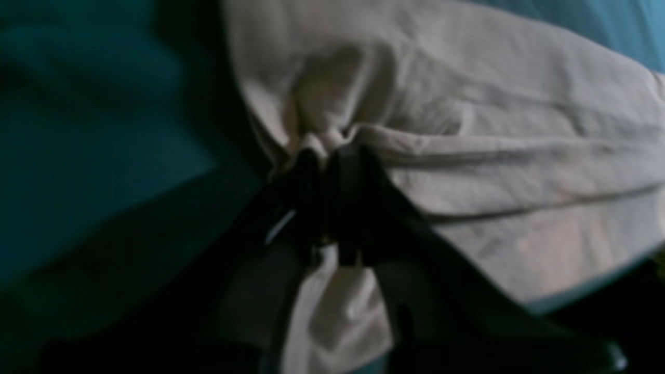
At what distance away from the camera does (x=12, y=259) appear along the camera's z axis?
0.267ft
